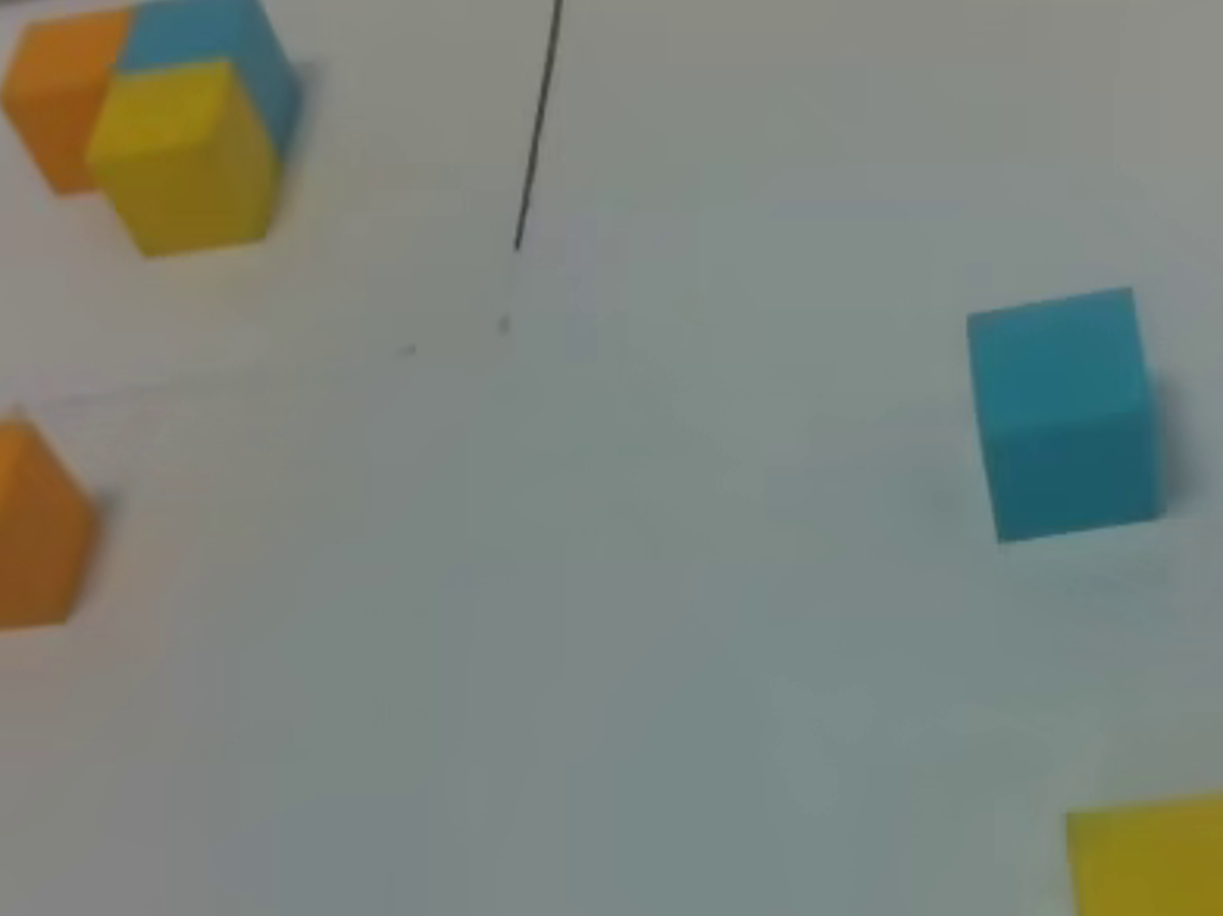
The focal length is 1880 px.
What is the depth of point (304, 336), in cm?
56.0
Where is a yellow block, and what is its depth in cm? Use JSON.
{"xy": [1180, 883], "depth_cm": 36.0}
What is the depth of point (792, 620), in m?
0.458
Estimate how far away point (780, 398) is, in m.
0.504
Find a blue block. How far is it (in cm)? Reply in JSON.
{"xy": [1061, 376], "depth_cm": 43.7}
